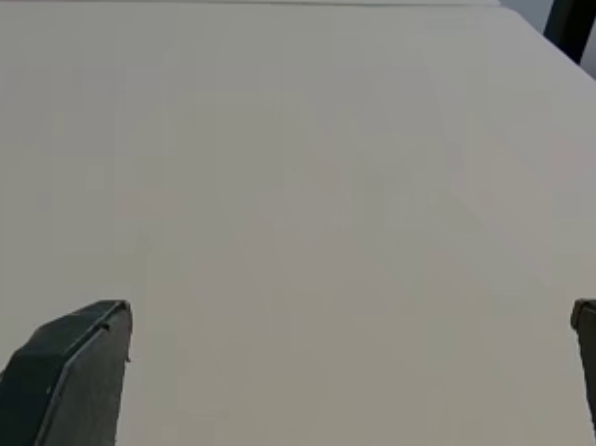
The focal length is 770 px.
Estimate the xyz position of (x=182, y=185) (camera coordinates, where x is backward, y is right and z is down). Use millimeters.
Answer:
(-293, -44, -14)

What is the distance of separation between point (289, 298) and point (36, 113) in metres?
0.15

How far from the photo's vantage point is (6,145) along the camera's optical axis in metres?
0.30

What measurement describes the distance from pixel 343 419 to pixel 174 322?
0.06 m

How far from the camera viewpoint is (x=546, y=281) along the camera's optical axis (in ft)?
0.89

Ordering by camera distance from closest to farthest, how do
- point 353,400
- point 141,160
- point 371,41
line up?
1. point 353,400
2. point 141,160
3. point 371,41

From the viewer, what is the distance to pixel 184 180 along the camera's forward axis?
11.65 inches

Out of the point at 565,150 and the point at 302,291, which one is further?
the point at 565,150

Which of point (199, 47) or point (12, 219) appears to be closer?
point (12, 219)

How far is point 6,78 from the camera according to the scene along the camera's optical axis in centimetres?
35.1

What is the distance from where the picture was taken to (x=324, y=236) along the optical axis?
27.7 centimetres

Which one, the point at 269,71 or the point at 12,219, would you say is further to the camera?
the point at 269,71

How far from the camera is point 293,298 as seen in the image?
0.25m

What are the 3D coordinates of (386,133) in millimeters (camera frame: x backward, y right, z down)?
(-348, 40, -40)

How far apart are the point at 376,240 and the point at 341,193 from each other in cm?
3.1

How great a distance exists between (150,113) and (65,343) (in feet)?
0.81

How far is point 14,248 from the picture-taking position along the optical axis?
25.2 centimetres

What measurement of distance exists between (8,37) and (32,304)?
0.21 m

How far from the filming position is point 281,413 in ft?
0.68

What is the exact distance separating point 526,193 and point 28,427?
26.7cm

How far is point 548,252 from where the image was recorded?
11.28 inches

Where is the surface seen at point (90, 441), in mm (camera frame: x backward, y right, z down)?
(-102, -28, 30)

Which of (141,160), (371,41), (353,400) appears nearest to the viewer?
(353,400)
